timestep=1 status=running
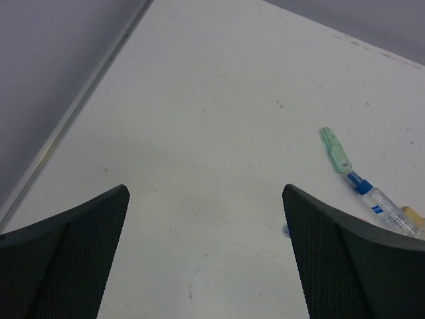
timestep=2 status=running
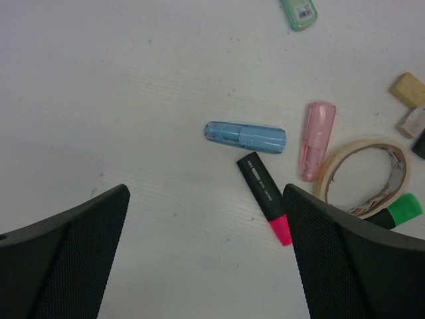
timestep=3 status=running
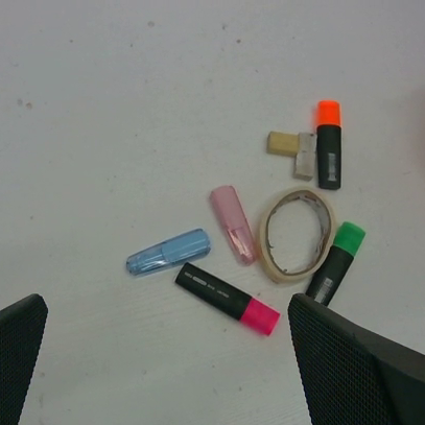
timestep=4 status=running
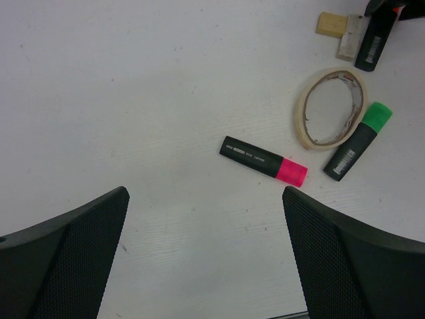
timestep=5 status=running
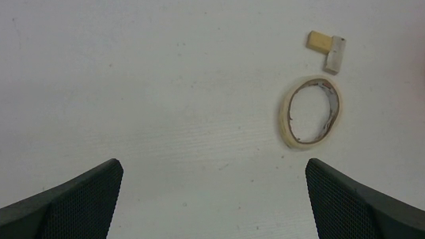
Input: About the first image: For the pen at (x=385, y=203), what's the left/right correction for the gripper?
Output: right 28.7 centimetres
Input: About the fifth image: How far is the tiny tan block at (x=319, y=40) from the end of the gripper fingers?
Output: 34.2 centimetres
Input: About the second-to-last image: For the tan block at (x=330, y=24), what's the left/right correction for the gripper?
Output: right 14.9 centimetres
